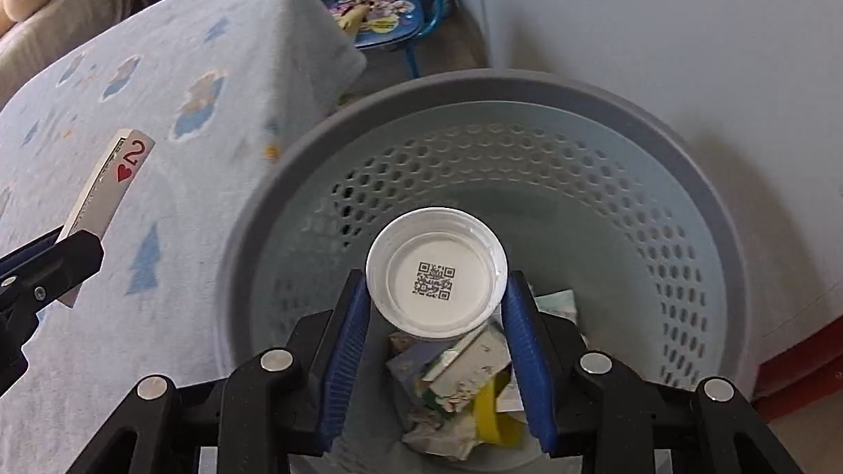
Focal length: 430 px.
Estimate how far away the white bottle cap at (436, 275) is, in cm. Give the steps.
Real size: about 4.0 cm
Edges: (436, 207), (436, 338)
Apparent size = 338 - 207 = 131 px
Distance = focal length * real size / apparent size = 430 * 4.0 / 131 = 13.1 cm
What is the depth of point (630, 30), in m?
0.34
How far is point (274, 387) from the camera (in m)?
0.07
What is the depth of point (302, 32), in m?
0.46
